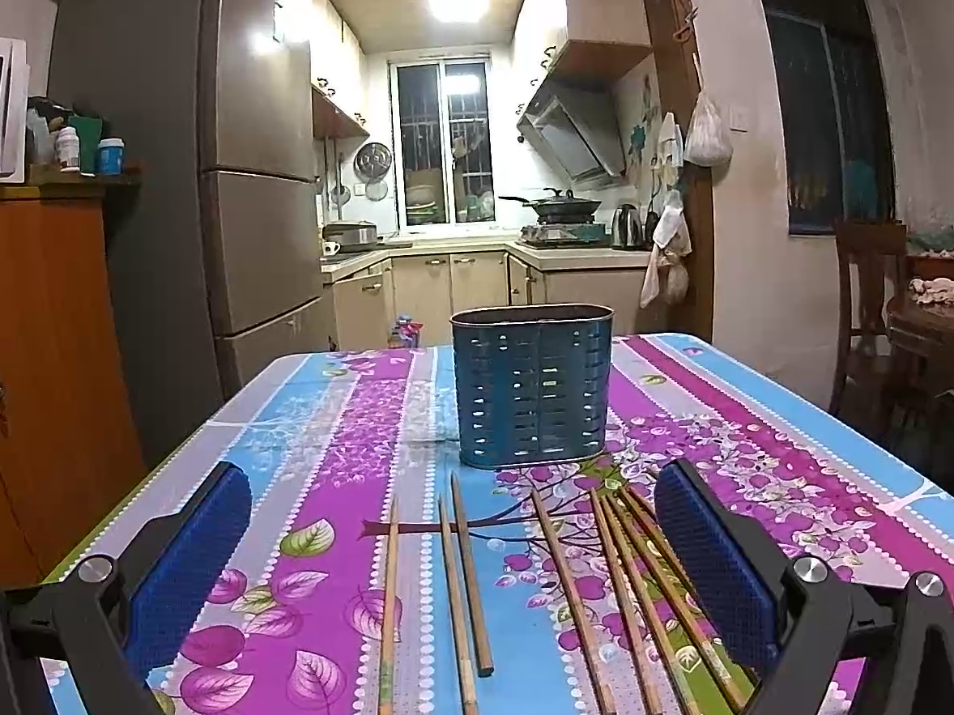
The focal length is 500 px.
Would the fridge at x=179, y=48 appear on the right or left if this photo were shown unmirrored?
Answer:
Left.
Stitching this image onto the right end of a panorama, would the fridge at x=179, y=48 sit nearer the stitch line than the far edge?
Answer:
Yes.
